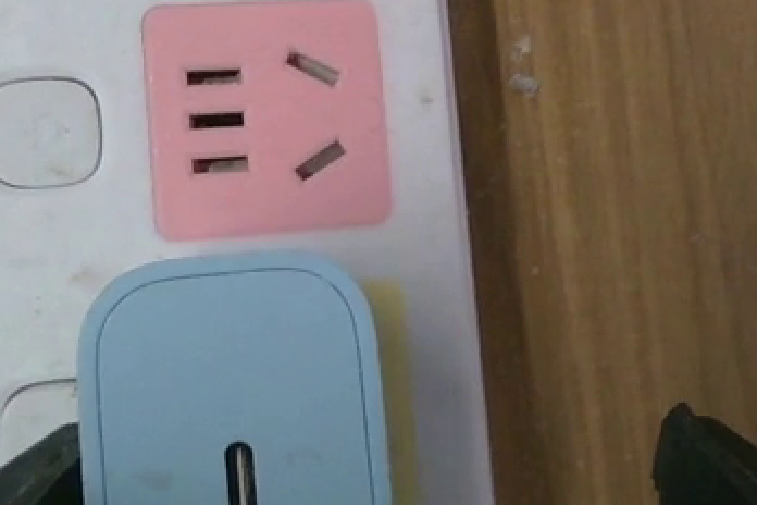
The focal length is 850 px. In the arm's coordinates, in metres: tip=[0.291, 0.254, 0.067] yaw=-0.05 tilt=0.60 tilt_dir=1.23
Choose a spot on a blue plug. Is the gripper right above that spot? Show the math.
Blue plug: pixel (242, 486)
Spot straight below the gripper: (390, 468)
Offset right in the picture ≈ -0.017 m
Offset up in the picture ≈ 0.003 m
Picture right, in the arm's axes = (cos(yaw), sin(yaw)) = (cos(-0.05), sin(-0.05)) = (0.999, -0.050)
Picture up, in the arm's axes = (-sin(yaw), cos(yaw)) = (0.050, 0.999)
Move = offset right · picture right + offset up · picture up = -0.017 · (0.999, -0.050) + 0.003 · (0.050, 0.999) = (-0.017, 0.004) m
Goal = tip + move = (0.291, 0.254) + (-0.017, 0.004) = (0.274, 0.258) m
Length of the move = √((-0.017)² + 0.004²) = 0.017 m
Lined up (within 0.02 m)? 0.017 < 0.02, so yes
